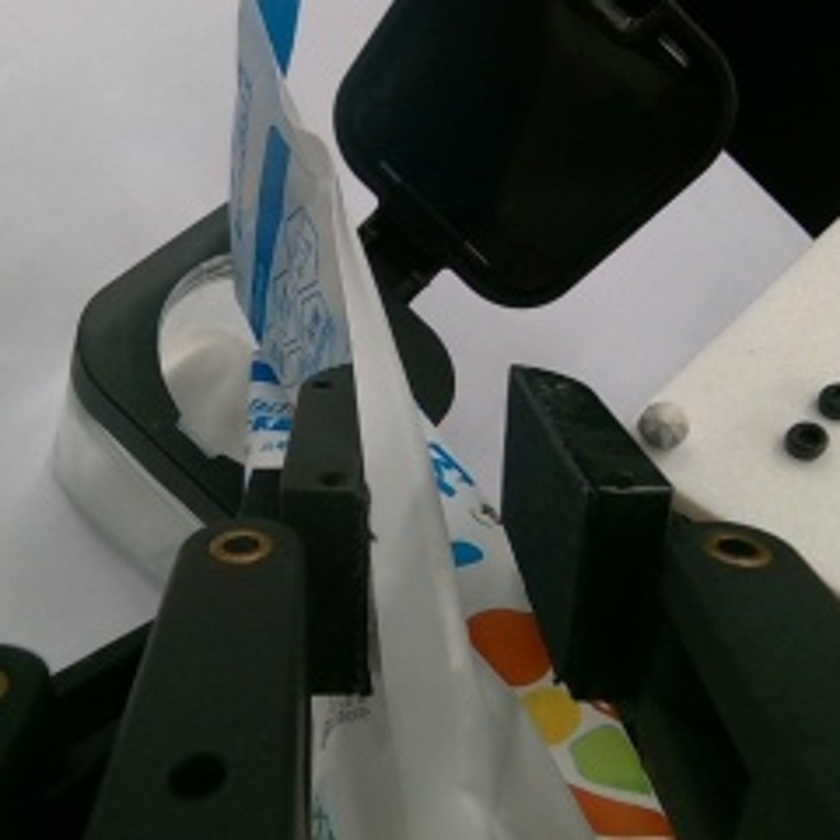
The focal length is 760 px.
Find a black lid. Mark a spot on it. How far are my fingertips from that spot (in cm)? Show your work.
Where the fingertips would meet: at (432, 433), depth ≈ 11.2 cm
Black lid: at (537, 113), depth ≈ 16.3 cm
Forward = object depth - fingertip depth = 16.3 - 11.2 = 5.1 cm
Right of the fingertips ≈ 2.7 cm
Down from the fingertips ≈ -6.8 cm
Total distance = sqrt(forward^2 + right^2 + down^2) = sqrt(5.1^2 + 2.7^2 + (-6.8)^2) = 8.9 cm
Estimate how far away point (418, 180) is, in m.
0.184
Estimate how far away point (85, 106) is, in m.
0.274
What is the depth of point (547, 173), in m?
0.168
